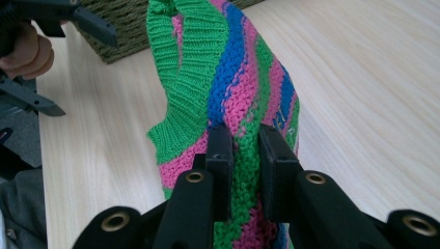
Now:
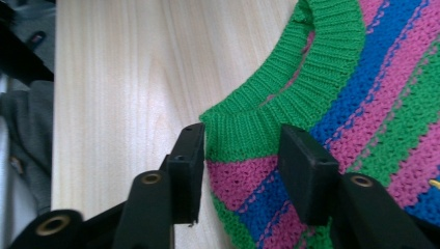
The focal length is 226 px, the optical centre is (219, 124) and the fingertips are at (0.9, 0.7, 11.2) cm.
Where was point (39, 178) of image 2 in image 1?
[29, 239]
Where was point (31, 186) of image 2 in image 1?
[23, 245]
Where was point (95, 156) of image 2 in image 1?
[70, 203]
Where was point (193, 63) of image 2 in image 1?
[117, 142]
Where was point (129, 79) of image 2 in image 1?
[84, 157]
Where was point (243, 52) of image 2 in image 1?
[142, 131]
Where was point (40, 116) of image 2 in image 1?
[26, 195]
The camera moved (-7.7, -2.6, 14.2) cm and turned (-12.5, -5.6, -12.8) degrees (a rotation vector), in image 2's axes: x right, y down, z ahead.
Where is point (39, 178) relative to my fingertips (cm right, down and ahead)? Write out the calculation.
In image 1: (29, 239)
Lens distortion: small
Corrected for the turn = (29, 239) rotated by (12.5, 5.6, 12.8) degrees = (61, 141)
Parallax in y = 141 - 178 = -37 px
Pixels from centre = 141 - 124 = 17 px
Depth = (focal length · move down - pixels from centre · move ahead) / parallax = (226 · (-2.6) - 17 · 14.2) / (-37) = (-587.6 - 241.4) / (-37) = -829 / (-37) = 22.4 cm
Right of the camera ≈ -18.0 cm
Down from the camera ≈ 5.5 cm
From the fingertips = (right, down, depth) - fingertips = (-18.0, 5.5, 22.4) - (0.9, 0.7, 11.2) = (-18.9, 4.8, 11.2) cm
Between the fingers? no
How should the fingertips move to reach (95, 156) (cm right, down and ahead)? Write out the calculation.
In image 1: (70, 203)
Lens distortion: small
Corrected for the turn = (70, 203) rotated by (12.5, 5.6, 12.8) degrees = (97, 119)
Parallax in y = 119 - 156 = -37 px
Pixels from centre = 119 - 124 = -5 px
Depth = (focal length · move down - pixels from centre · move ahead) / parallax = (226 · (-2.6) - (-5) · 14.2) / (-37) = (-587.6 - (-71)) / (-37) = -516.6 / (-37) = 14.0 cm
Right of the camera = (x - centre x) · depth / focal length = (95 - 219) · 14.0 / 226 = -7.7 cm
Down from the camera = (y - centre y) · depth / focal length = (156 - 124) · 14.0 / 226 = 2.0 cm
From the fingertips = (right, down, depth) - fingertips = (-7.7, 2.0, 14.0) - (0.9, 0.7, 11.2) = (-8.6, 1.3, 2.8) cm
Between the fingers? no
